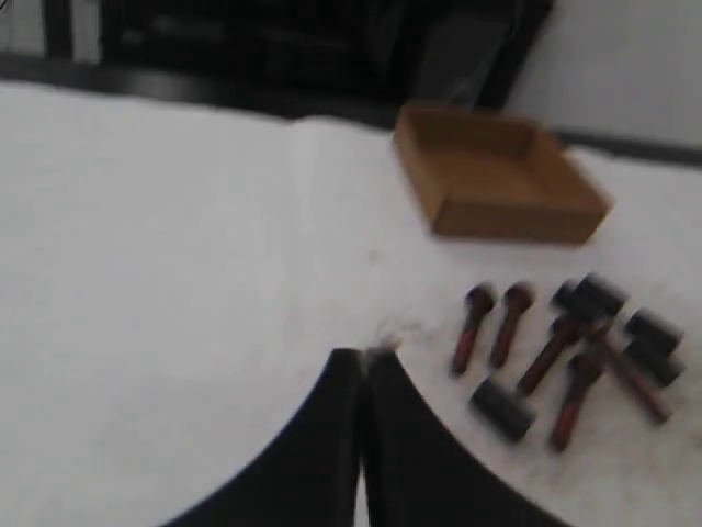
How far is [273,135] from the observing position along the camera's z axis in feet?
1.580

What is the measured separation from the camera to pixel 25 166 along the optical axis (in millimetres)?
376

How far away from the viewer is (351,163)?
47.1 centimetres

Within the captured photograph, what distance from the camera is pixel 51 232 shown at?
1.093ft

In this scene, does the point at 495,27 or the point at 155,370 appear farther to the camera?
the point at 495,27

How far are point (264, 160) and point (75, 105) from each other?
0.162 metres

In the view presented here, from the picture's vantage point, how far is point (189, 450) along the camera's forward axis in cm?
24.8

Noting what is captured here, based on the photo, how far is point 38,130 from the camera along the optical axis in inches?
16.27

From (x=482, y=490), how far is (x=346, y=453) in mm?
20

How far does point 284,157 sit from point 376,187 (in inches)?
3.26

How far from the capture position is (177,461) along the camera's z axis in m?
0.243

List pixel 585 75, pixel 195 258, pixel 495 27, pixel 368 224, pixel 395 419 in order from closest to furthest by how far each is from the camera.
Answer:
pixel 395 419 < pixel 195 258 < pixel 368 224 < pixel 585 75 < pixel 495 27

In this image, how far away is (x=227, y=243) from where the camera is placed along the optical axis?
36.0cm

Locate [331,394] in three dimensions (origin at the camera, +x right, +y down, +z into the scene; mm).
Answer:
(-4, 27, 95)

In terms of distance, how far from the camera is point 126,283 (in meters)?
0.315

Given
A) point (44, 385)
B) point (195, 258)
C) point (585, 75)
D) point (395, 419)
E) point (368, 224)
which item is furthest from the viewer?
point (585, 75)

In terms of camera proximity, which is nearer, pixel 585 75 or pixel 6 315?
pixel 6 315

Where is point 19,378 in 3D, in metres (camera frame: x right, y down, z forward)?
(-0.156, 0.065, 0.256)

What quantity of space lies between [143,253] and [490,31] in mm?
1246

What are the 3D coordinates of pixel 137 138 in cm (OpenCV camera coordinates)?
(-17.0, -8.0, 43.2)

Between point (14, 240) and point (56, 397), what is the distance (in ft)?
0.384

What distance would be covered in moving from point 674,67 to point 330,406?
1.004 m

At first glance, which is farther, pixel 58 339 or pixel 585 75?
pixel 585 75
